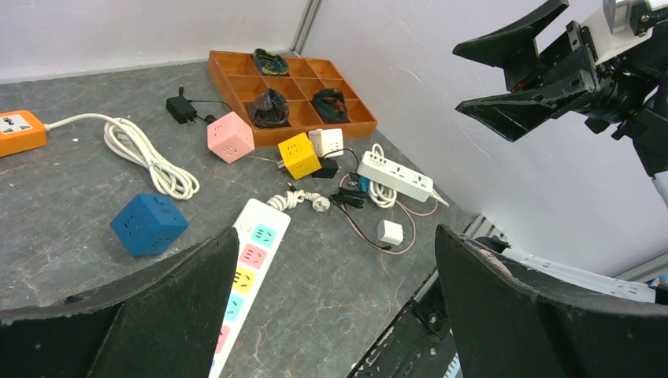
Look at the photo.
The width across the blue cube works out to 8.4 cm.
The range from the camera to the blue cube is 43.1 cm.
